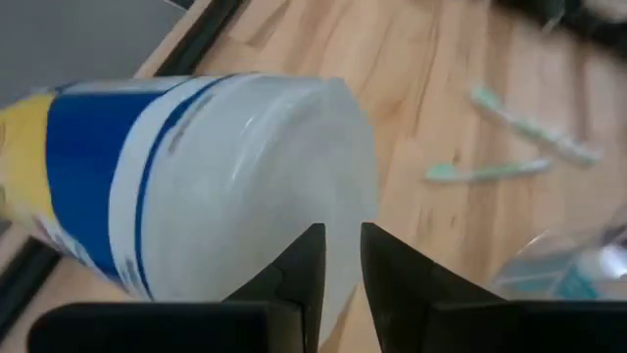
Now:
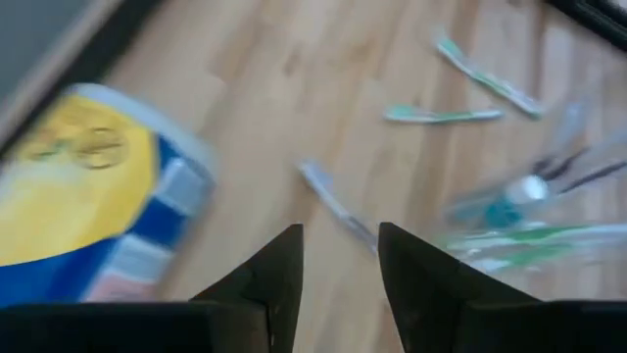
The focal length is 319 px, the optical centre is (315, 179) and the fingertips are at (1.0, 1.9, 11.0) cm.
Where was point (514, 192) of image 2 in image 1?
[589, 266]
